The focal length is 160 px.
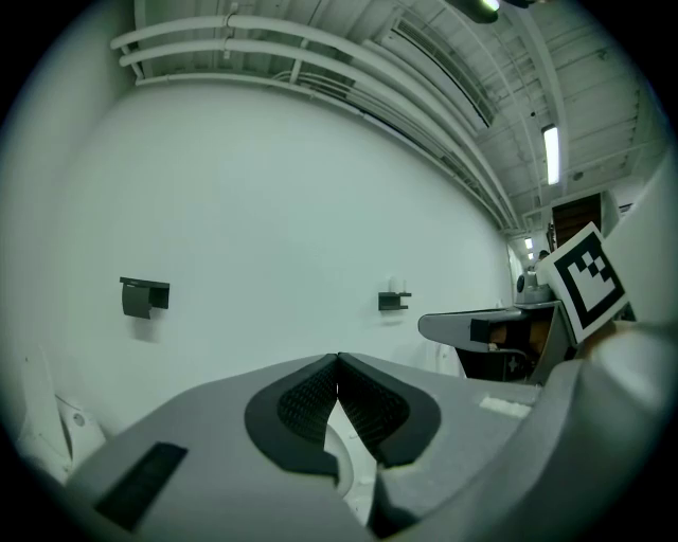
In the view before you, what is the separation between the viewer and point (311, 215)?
0.756m

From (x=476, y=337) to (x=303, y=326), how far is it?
0.650 meters

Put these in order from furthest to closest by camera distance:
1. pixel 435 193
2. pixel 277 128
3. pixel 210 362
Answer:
pixel 435 193 > pixel 277 128 > pixel 210 362

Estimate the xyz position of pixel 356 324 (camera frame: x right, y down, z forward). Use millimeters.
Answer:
(90, 262, 778)

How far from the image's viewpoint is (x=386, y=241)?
3.104 ft

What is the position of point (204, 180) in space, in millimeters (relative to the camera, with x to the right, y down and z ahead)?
(-609, -421, 545)

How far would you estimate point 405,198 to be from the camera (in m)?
1.109

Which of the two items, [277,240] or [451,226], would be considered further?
[451,226]

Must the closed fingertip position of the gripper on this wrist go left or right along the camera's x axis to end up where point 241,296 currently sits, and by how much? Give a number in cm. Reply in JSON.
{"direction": "left", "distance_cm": 39.3}

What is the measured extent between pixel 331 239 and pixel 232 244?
44.7 centimetres

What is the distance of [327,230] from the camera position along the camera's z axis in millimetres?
783

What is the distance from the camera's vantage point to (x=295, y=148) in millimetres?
766

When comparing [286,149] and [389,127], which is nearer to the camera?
[286,149]

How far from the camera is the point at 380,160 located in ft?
3.508

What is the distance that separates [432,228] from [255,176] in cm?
132.5

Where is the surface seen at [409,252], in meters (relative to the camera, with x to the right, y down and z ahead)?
(0.480, -0.135, 1.027)

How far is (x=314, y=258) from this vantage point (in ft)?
2.396

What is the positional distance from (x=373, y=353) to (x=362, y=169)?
1136mm

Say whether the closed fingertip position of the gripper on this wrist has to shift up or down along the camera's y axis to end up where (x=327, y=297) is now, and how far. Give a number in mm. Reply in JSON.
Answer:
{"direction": "down", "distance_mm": 66}

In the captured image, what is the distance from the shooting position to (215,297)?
52.9 centimetres

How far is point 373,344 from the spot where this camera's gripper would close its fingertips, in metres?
0.790

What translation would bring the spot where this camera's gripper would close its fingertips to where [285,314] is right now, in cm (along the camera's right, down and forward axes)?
(-22.9, 12.5, 52.9)

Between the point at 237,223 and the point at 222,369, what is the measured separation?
0.603 metres

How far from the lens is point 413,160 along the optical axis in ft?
4.303

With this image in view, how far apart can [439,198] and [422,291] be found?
1.048 m

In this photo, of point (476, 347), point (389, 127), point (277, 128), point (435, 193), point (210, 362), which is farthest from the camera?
point (435, 193)

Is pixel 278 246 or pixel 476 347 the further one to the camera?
pixel 278 246
